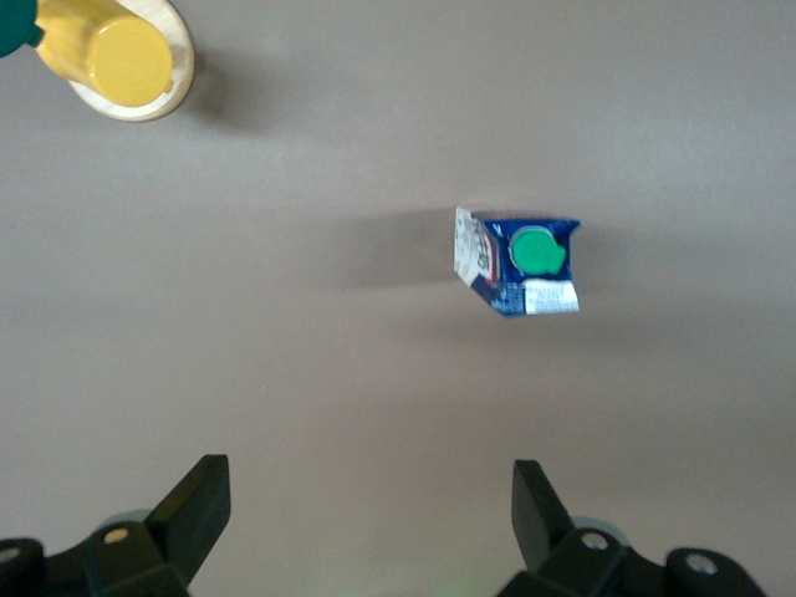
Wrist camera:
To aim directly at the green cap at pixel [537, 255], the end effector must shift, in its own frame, up.
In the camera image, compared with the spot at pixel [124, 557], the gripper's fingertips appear higher.
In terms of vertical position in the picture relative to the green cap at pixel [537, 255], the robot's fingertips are further down.
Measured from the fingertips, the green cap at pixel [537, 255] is 23.2 centimetres away.
